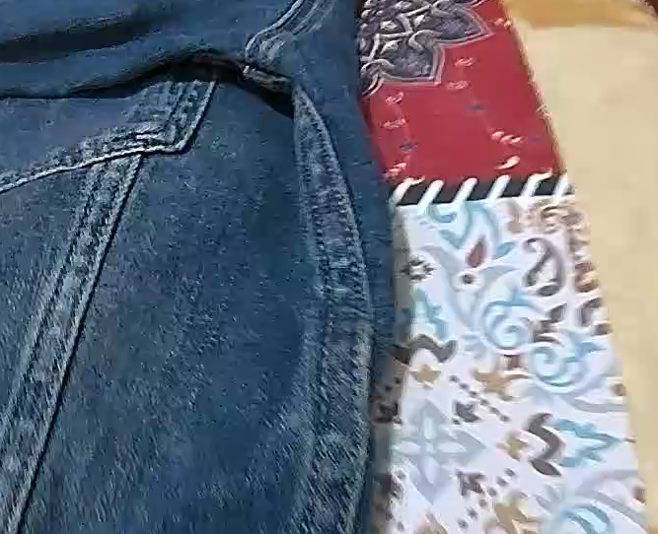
pixel column 325, row 253 distance from viewpoint (inches): 5.6
pixel column 134, row 279 distance from viewpoint (inches): 5.5
pixel column 538, row 29 depth from viewpoint (inches): 8.5
pixel column 502, row 261 vs pixel column 489, row 438 closest: pixel column 489, row 438
sensor-to-pixel column 76, row 283 distance (inches): 5.4
